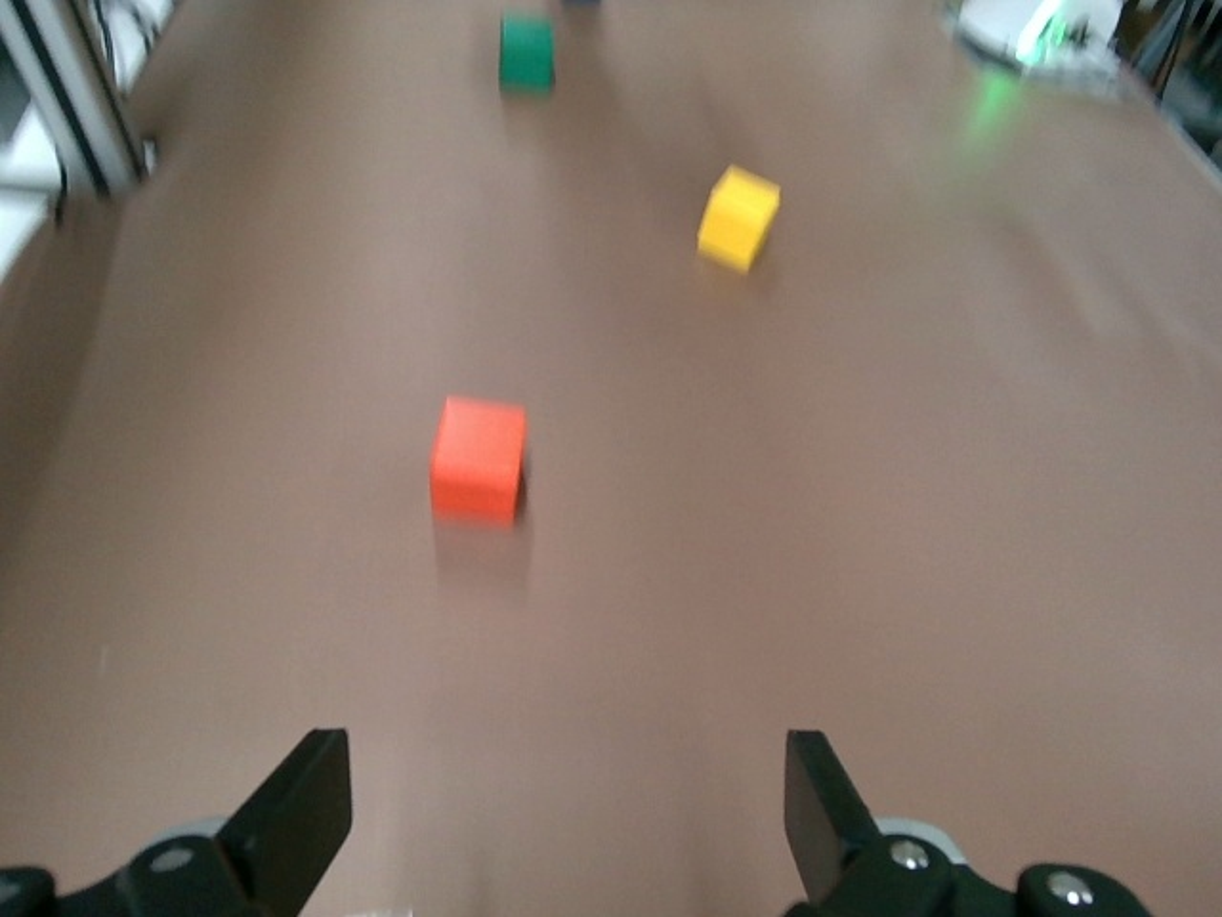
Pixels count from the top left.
Whats the length of the orange block
[A] 0.132 meters [B] 0.433 meters [C] 0.073 meters [D] 0.239 meters
[C] 0.073 meters

Please work out how wide the orange block is.
[A] 0.050 meters [B] 0.033 meters
[A] 0.050 meters

the depth at the orange block?
[A] 0.431 meters [B] 0.248 meters [C] 0.749 meters [D] 1.303 meters
[A] 0.431 meters

